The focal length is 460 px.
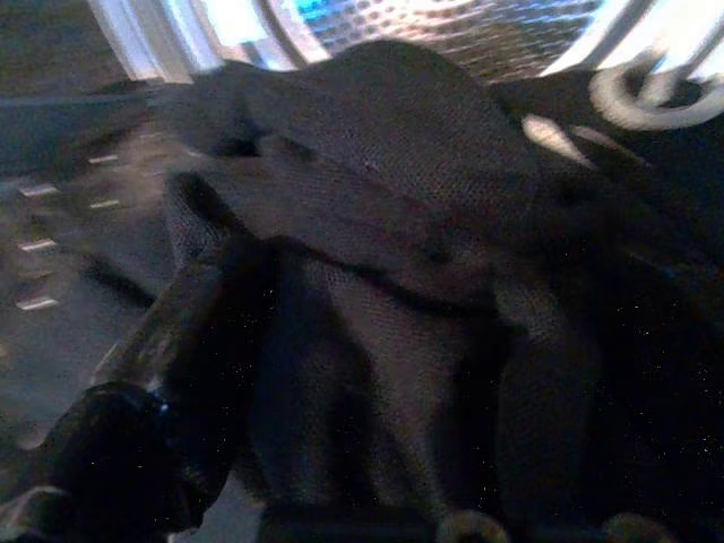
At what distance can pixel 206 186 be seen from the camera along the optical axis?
0.349 ft

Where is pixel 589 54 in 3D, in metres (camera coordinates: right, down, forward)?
(0.192, -0.178, 0.385)

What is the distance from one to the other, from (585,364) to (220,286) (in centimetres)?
6.1

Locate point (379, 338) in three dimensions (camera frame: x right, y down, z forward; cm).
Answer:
(0.3, 1.3, 8.3)

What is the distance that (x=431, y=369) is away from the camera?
8.0 cm

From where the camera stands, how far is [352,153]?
0.251ft

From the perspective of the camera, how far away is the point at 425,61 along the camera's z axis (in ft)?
0.27

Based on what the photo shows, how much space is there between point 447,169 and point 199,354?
4.5 cm

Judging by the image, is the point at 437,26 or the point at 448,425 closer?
the point at 448,425

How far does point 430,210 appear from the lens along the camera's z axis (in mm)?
75

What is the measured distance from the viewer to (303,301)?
0.09m

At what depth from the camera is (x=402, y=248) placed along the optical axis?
0.261 feet

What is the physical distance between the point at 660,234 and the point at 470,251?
57 millimetres

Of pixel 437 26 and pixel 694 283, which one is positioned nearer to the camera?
pixel 694 283

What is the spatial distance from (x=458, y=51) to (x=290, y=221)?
393mm

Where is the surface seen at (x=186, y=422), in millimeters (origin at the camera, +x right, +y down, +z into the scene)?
(-25, 22, 64)

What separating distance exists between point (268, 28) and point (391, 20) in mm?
121

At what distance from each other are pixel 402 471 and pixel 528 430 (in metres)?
0.02

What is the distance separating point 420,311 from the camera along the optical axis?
3.28 inches

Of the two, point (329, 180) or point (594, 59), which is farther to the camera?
point (594, 59)

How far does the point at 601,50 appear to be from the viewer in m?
0.38
